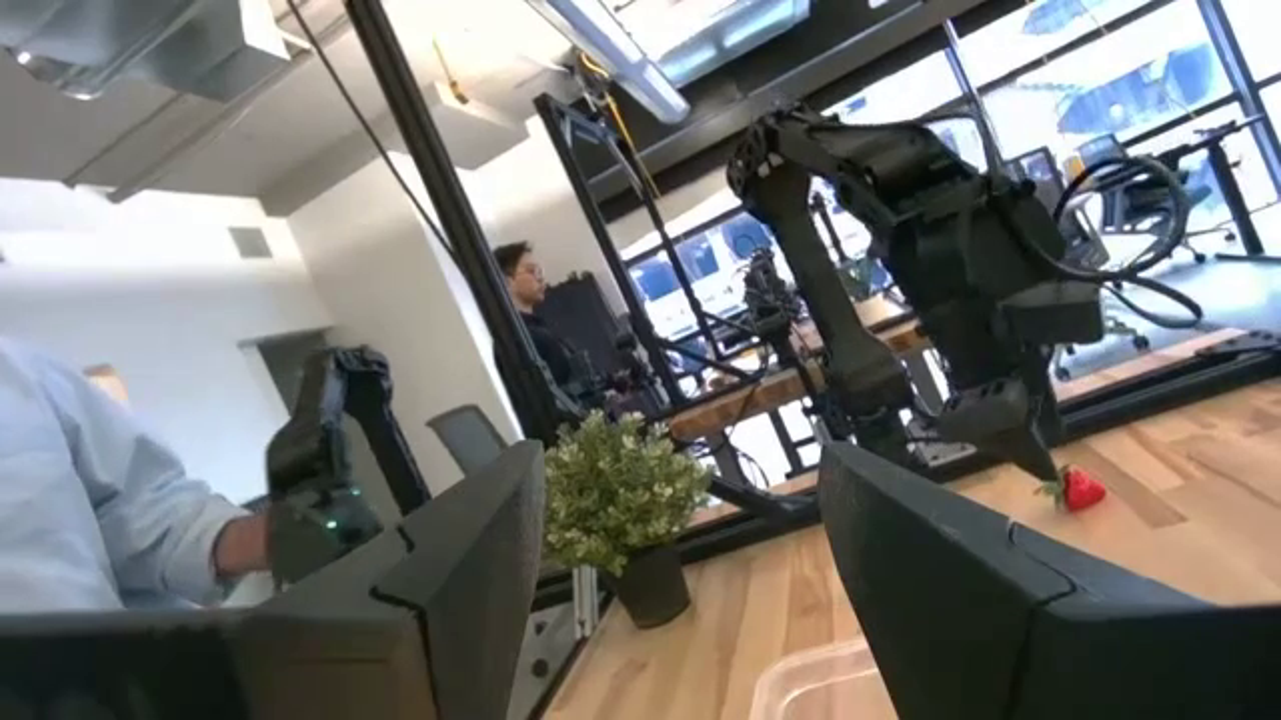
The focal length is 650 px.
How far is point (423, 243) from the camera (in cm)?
401.8
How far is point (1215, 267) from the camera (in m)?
4.002
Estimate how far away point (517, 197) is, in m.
4.263
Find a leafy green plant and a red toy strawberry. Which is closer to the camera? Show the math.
Leafy green plant: pixel (625, 483), depth ≈ 62.8 cm
Red toy strawberry: pixel (1077, 491), depth ≈ 53.2 cm
Depths: 53.2 < 62.8
Closer: red toy strawberry
